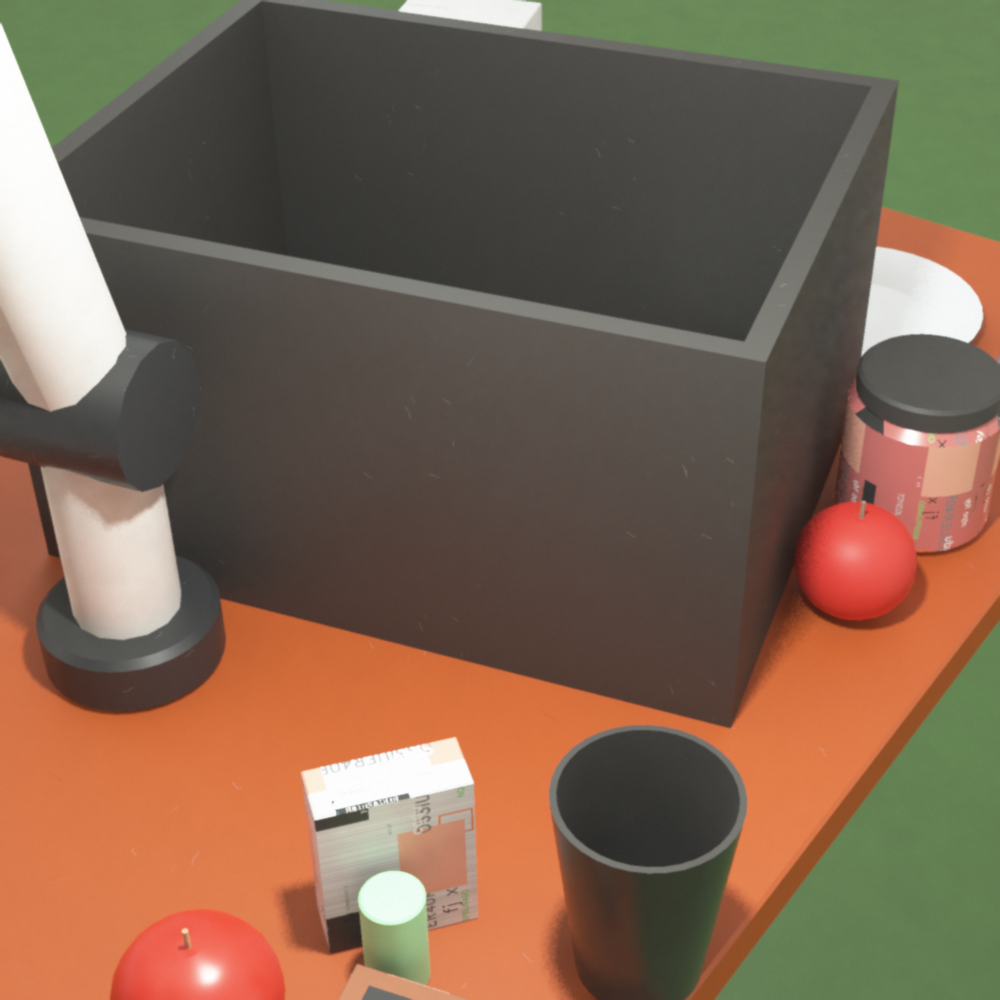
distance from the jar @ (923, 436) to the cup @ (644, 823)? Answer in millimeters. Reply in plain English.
Roughly 297 millimeters in a straight line.
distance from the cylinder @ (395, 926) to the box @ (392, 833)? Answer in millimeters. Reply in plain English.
Roughly 39 millimeters in a straight line.
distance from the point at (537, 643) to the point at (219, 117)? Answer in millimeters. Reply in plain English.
Roughly 389 millimeters in a straight line.
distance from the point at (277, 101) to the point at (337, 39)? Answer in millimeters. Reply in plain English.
Roughly 66 millimeters in a straight line.
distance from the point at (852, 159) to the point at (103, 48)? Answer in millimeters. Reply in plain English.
Roughly 3036 millimeters in a straight line.
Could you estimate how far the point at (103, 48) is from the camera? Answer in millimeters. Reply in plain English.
The depth is 3639 millimeters.
